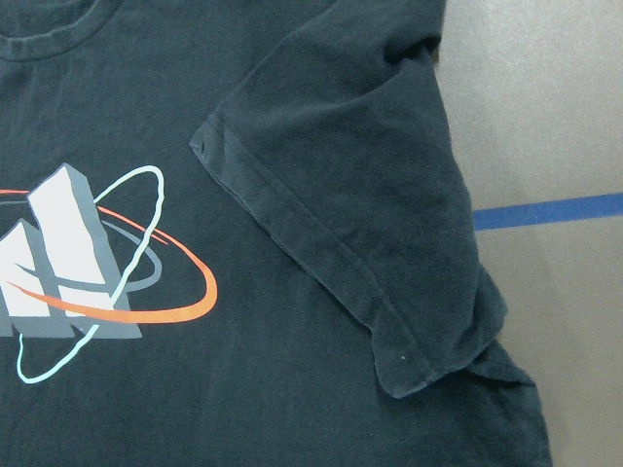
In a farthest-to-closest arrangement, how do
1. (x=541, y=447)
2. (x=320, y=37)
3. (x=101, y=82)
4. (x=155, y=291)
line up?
(x=101, y=82) → (x=155, y=291) → (x=320, y=37) → (x=541, y=447)

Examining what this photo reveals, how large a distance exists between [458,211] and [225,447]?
17.4 cm

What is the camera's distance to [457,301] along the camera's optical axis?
7.58 inches

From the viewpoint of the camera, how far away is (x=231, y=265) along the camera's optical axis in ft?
0.838

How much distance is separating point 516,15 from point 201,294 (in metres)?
0.222

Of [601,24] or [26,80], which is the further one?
[26,80]

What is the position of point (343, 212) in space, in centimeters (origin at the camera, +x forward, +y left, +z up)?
(22.2, -1.5, 1.0)

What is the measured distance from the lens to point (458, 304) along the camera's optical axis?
192 millimetres

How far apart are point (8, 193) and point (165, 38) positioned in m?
0.157

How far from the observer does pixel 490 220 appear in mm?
217

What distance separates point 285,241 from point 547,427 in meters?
0.151

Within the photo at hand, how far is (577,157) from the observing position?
20.7 cm

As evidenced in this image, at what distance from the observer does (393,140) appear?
0.208 meters

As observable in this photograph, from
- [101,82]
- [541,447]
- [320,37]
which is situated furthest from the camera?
[101,82]

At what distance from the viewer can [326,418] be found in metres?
0.228

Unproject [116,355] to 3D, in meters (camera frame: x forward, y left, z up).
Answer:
(0.274, 0.120, -0.075)

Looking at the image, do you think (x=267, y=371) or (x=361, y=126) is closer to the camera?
(x=361, y=126)

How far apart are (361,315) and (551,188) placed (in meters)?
0.107

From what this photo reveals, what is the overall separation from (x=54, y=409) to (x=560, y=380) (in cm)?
29.0

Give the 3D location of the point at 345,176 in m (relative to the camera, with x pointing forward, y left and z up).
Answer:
(0.221, -0.016, 0.027)

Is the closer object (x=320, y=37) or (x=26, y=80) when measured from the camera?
(x=320, y=37)

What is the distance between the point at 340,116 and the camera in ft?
0.720

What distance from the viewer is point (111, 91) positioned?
0.294 metres
